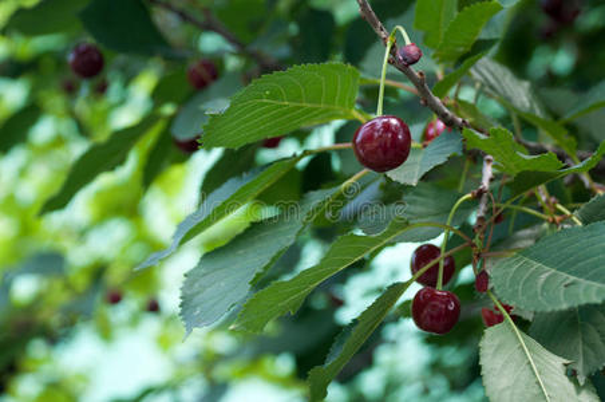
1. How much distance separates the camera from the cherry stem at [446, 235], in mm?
346
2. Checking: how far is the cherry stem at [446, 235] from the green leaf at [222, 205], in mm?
80
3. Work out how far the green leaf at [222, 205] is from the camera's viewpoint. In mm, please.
349
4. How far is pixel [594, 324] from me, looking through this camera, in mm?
317
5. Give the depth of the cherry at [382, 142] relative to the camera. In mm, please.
324
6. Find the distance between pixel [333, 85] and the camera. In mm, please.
344
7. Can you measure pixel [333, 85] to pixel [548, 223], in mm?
97
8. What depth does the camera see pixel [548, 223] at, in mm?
364
